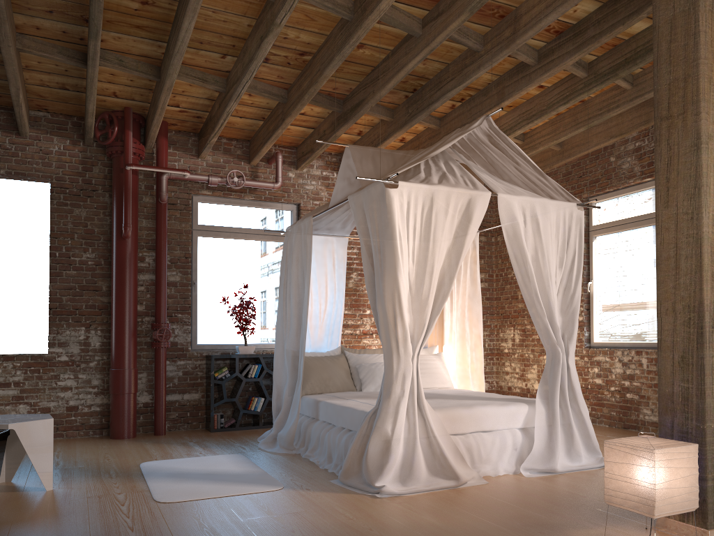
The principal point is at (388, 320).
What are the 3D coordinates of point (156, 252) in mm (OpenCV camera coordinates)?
(-2485, -740, 6603)

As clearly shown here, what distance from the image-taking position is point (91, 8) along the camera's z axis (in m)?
4.13

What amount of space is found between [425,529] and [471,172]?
3642 mm

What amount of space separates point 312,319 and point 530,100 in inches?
125

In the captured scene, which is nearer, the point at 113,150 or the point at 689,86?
the point at 689,86

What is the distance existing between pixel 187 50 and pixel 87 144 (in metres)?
2.02

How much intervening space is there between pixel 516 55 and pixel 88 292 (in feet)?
15.9

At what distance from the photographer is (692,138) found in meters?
3.11

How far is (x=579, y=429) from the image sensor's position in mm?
4867

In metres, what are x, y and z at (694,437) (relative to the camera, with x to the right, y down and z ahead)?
(1.54, 0.58, 3.08)

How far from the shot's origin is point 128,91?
5.93 metres

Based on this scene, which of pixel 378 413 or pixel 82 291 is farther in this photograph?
pixel 82 291

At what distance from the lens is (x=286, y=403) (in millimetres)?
5798

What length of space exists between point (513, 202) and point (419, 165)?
2.66ft

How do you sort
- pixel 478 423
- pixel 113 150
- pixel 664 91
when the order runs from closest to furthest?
1. pixel 664 91
2. pixel 478 423
3. pixel 113 150

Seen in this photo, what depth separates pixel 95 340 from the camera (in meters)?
6.51

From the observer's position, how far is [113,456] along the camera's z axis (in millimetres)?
5381

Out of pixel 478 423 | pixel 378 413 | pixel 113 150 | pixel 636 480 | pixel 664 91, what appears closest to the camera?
pixel 636 480

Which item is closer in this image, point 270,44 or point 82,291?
point 270,44

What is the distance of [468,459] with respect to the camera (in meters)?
4.50

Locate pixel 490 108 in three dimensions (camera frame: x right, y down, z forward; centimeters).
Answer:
(99, -207, 599)

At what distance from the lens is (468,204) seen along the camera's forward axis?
447 centimetres

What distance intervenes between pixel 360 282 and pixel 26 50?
4273 millimetres
